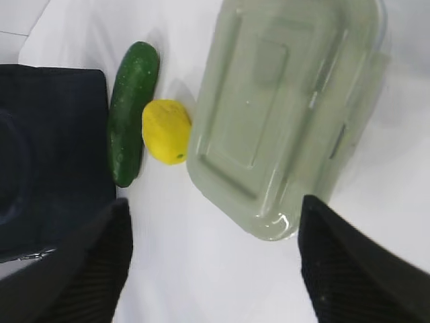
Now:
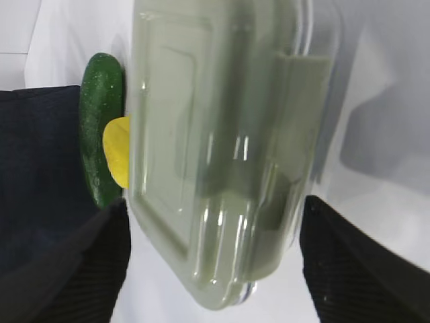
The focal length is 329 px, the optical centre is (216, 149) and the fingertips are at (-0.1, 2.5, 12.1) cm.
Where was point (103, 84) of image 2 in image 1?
[142, 69]
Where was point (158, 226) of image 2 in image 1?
[224, 180]
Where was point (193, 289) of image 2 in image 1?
[255, 226]
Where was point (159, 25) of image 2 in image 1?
[253, 20]
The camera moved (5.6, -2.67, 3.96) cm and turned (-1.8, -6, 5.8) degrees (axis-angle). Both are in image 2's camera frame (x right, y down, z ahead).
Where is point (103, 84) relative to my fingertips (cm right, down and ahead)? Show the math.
In image 1: (142, 69)
Lens distortion: small
With the camera's turn undone = (142, 69) rotated by (1.8, 6, -5.8) degrees = (169, 66)
Parallax in x = 169 - 103 = 66 px
Pixels from centre = 169 - 216 = -47 px
Depth = (focal length * move right - pixels from centre * move ahead) / parallax = (329 * 5.6 - (-47) * 3.96) / 66 = (1842.4 - (-186.12)) / 66 = 2028.52 / 66 = 30.7 cm
Right of the camera = (x - centre x) * depth / focal length = (103 - 216) * 30.7 / 329 = -10.5 cm
Down from the camera = (y - centre y) * depth / focal length = (84 - 149) * 30.7 / 329 = -6.1 cm
Offset = (right, down, depth) - fingertips = (-10.5, -6.1, 30.7) - (-0.1, 2.5, 12.1) = (-10.4, -8.6, 18.6) cm
Would closing now pinch that exact spot? no
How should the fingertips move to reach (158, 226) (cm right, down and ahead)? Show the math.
In image 1: (224, 180)
Lens distortion: small
With the camera's turn undone = (224, 180) rotated by (1.8, 6, -5.8) degrees = (261, 167)
Parallax in x = 261 - 158 = 103 px
Pixels from centre = 261 - 216 = 45 px
Depth = (focal length * move right - pixels from centre * move ahead) / parallax = (329 * 5.6 - 45 * 3.96) / 103 = (1842.4 - 178.2) / 103 = 1664.2 / 103 = 16.2 cm
Right of the camera = (x - centre x) * depth / focal length = (158 - 216) * 16.2 / 329 = -2.9 cm
Down from the camera = (y - centre y) * depth / focal length = (226 - 149) * 16.2 / 329 = 3.8 cm
Offset = (right, down, depth) - fingertips = (-2.9, 3.8, 16.2) - (-0.1, 2.5, 12.1) = (-2.8, 1.3, 4.1) cm
Would closing now pinch that exact spot? no
